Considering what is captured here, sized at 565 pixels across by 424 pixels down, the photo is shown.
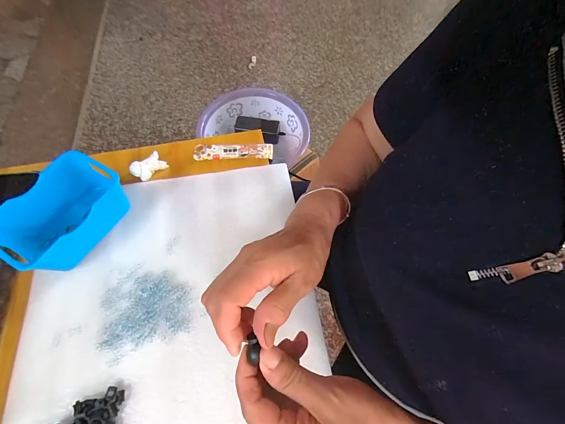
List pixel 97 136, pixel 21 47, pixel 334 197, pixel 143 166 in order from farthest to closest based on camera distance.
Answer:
pixel 21 47 > pixel 97 136 > pixel 143 166 > pixel 334 197

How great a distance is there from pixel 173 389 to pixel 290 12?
1.671 meters

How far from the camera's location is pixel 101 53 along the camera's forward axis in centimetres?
127.5

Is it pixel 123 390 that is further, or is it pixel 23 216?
pixel 23 216

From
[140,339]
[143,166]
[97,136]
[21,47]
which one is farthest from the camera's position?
[21,47]

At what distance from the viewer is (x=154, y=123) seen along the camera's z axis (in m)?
1.130

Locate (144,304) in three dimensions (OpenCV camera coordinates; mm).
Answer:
(-179, 119, 360)

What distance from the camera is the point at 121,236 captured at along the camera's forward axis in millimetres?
398

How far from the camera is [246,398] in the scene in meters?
0.188

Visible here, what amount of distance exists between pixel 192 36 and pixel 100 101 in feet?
1.729

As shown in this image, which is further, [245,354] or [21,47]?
[21,47]

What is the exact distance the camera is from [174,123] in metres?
1.140

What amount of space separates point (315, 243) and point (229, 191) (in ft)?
0.782

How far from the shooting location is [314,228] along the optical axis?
10.19 inches

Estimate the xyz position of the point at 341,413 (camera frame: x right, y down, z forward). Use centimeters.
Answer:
(3.9, 13.2, 18.1)

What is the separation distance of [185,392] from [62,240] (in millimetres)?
237

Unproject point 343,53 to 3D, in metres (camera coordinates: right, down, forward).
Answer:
(0.298, -0.772, 1.356)

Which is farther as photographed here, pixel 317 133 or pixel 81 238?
pixel 317 133

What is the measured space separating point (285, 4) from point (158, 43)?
68.1 centimetres

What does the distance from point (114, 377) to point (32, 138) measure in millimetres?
1172

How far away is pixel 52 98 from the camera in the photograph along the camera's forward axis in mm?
1118

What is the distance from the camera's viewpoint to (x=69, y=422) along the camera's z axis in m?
0.310

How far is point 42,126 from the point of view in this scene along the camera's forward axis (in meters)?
1.094
